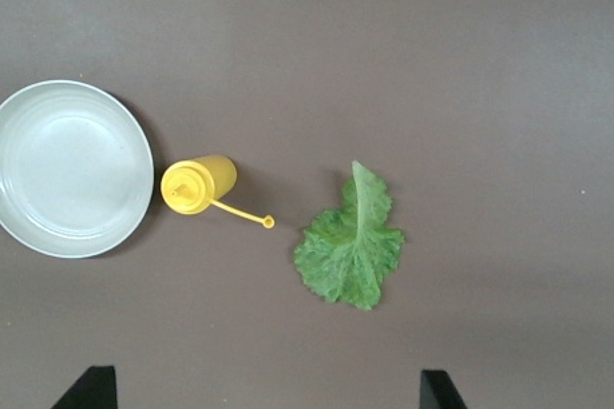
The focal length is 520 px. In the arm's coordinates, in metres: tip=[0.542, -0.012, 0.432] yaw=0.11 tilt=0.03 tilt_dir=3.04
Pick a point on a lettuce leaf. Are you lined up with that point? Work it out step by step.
Lettuce leaf: pixel (349, 243)
Going straight down, the gripper lands at: (305, 204)
Error right in the image ≈ 0.050 m
Error up in the image ≈ -0.043 m
Image right, in the arm's axes = (cos(yaw), sin(yaw)) = (cos(0.11), sin(0.11)) = (0.994, 0.110)
Image up, in the arm's axes = (-sin(yaw), cos(yaw)) = (-0.110, 0.994)
Move = error right · image right + error up · image up = 0.050 · (0.994, 0.110) + (-0.043) · (-0.110, 0.994) = (0.054, -0.037) m
New position = tip + move = (0.542, -0.012) + (0.054, -0.037) = (0.596, -0.049) m
Length of the move = √(0.054² + (-0.037)²) = 0.065 m
Lined up (within 0.02 m)? 0.065 ≥ 0.02, so no
